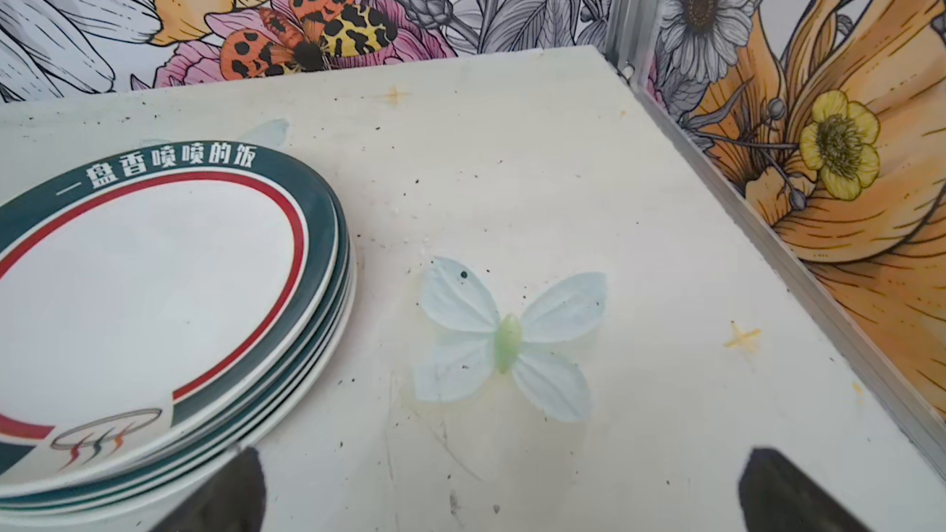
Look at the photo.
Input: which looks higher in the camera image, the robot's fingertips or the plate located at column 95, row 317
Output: the plate located at column 95, row 317
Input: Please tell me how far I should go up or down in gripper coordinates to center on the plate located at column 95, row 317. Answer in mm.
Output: 56 millimetres down
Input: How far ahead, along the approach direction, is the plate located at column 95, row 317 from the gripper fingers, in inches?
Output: 4.5 inches
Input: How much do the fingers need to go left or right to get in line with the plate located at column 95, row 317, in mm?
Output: 183 millimetres to the left
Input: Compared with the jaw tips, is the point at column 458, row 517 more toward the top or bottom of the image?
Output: bottom
